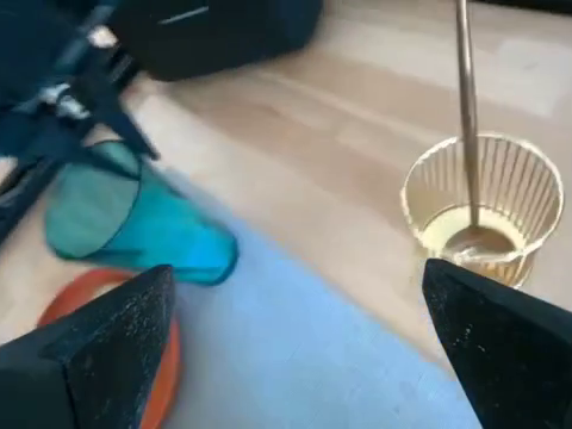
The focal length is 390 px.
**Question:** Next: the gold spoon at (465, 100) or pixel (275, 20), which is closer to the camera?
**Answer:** the gold spoon at (465, 100)

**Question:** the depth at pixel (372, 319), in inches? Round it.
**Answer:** 12 in

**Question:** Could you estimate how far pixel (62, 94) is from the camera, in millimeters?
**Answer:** 216 mm

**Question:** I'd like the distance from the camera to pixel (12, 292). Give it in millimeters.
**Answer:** 504 mm

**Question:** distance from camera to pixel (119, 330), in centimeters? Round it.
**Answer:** 7 cm

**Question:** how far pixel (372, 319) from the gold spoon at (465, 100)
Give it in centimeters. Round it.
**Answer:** 18 cm

